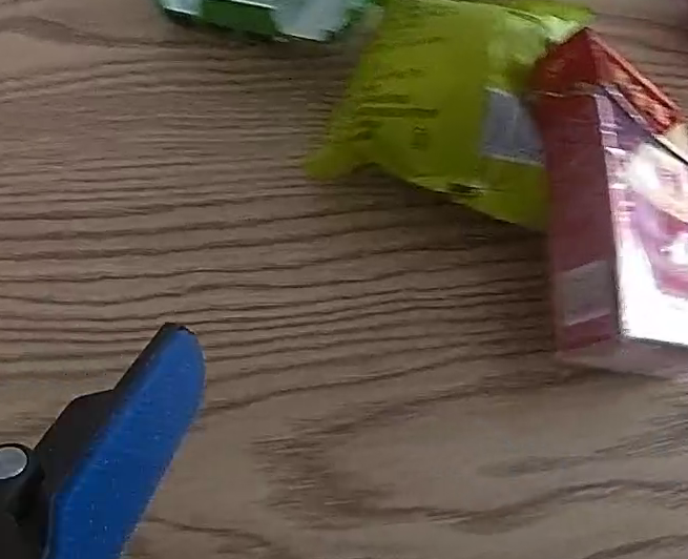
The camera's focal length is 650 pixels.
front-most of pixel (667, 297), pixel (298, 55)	pixel (667, 297)
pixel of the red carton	(617, 193)
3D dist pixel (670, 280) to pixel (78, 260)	166 mm
